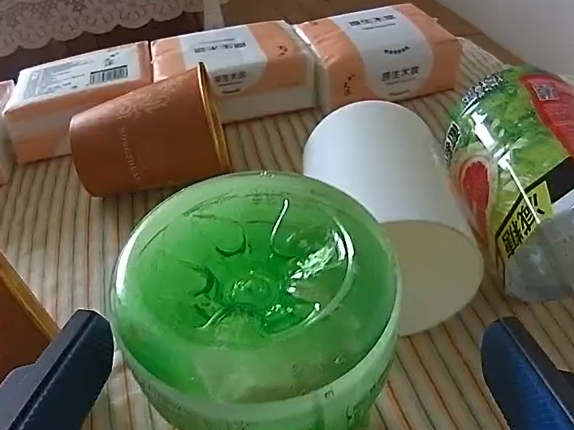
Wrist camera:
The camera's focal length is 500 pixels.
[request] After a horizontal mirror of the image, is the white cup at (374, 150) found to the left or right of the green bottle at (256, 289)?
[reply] left
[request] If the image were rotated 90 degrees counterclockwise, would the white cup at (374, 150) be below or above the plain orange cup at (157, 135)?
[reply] above
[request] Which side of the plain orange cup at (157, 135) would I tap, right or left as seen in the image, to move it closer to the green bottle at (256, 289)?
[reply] left
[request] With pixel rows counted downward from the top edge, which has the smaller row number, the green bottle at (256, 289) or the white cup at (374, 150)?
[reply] the white cup
